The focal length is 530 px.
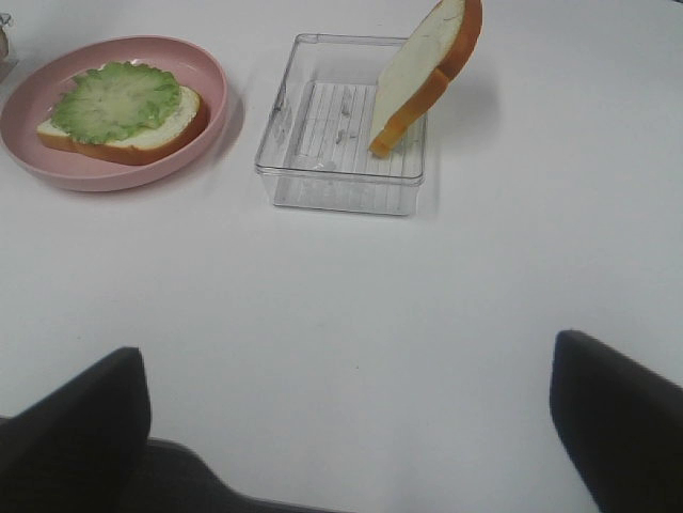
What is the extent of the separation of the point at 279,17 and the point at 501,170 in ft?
1.097

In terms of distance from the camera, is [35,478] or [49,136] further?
[49,136]

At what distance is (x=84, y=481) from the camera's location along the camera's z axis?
0.306 feet

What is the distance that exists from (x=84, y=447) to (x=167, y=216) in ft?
1.216

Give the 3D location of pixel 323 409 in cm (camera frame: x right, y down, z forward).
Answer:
(-1.1, 11.0, 34.1)

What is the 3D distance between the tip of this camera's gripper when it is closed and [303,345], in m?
0.254

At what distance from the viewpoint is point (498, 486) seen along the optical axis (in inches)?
12.19

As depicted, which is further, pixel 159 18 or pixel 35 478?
pixel 159 18

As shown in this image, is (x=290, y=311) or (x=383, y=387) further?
(x=290, y=311)

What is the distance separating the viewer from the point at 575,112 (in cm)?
50.8

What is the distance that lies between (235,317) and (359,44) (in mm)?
296

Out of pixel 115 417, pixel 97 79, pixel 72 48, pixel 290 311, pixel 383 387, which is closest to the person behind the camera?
pixel 115 417

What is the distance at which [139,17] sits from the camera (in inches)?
25.17

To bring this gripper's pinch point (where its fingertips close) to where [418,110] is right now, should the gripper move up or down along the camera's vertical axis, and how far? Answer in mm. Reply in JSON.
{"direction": "up", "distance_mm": 133}

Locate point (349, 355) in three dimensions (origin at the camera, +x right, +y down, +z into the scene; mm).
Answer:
(5, 81, 363)

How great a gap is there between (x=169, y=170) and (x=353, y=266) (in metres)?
0.183

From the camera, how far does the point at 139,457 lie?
115 mm

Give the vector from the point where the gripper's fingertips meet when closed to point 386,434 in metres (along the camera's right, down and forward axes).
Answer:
(0.028, 0.090, 0.209)

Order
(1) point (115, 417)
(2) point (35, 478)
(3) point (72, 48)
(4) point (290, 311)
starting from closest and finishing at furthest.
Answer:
1. (2) point (35, 478)
2. (1) point (115, 417)
3. (4) point (290, 311)
4. (3) point (72, 48)

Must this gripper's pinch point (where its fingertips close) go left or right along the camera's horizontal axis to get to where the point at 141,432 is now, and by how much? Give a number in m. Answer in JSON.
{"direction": "left", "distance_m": 0.043}

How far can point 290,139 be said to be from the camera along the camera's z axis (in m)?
0.495

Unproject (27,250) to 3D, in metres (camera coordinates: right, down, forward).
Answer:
(-0.250, 0.011, 0.429)

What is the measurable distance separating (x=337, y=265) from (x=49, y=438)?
1.077ft

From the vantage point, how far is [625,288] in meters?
0.388

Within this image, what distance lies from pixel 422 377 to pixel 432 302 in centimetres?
5.8

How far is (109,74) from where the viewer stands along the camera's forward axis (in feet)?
1.697

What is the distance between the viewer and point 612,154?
47.2 centimetres
